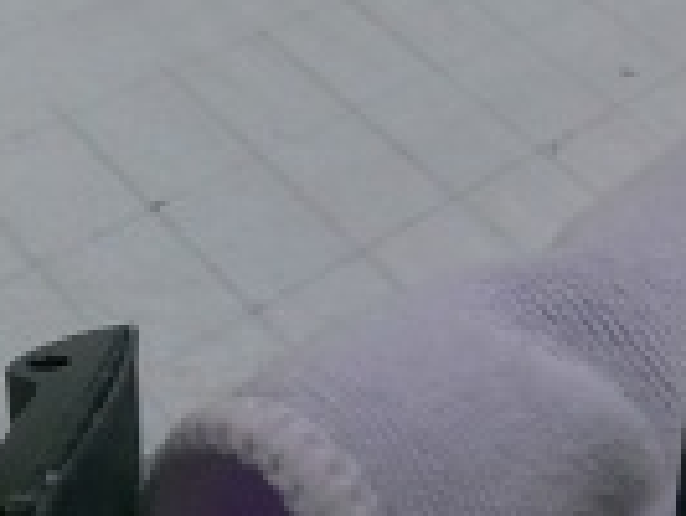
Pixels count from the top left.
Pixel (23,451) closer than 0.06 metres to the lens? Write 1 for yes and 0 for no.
0

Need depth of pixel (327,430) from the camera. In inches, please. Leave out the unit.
3.3

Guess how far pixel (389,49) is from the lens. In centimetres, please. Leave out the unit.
20.0

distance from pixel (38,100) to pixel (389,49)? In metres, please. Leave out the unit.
0.061

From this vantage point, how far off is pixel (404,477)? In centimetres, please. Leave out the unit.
8.5

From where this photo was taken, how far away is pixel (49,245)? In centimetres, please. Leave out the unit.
15.8

